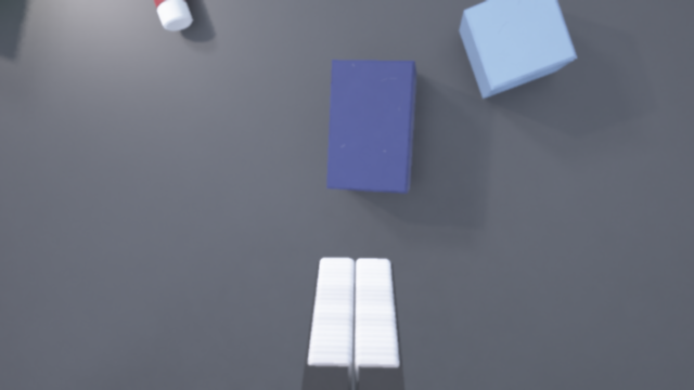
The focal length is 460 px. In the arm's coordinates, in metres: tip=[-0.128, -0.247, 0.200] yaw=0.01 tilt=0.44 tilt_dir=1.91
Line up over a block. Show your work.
Block: pixel (371, 125)
Where the gripper would land: (390, 223)
Offset right in the image ≈ -0.007 m
Offset up in the image ≈ 0.054 m
Image right, in the arm's axes = (cos(yaw), sin(yaw)) = (cos(0.01), sin(0.01)) = (1.000, 0.010)
Image up, in the arm's axes = (-sin(yaw), cos(yaw)) = (-0.010, 1.000)
Move = offset right · image right + offset up · image up = -0.007 · (1.000, 0.010) + 0.054 · (-0.010, 1.000) = (-0.008, 0.054) m
Target = tip + move = (-0.128, -0.247) + (-0.008, 0.054) = (-0.136, -0.193) m
Length of the move = √((-0.008)² + 0.054²) = 0.055 m
Lined up already (within 0.02 m)? 0.055 ≥ 0.02, so no
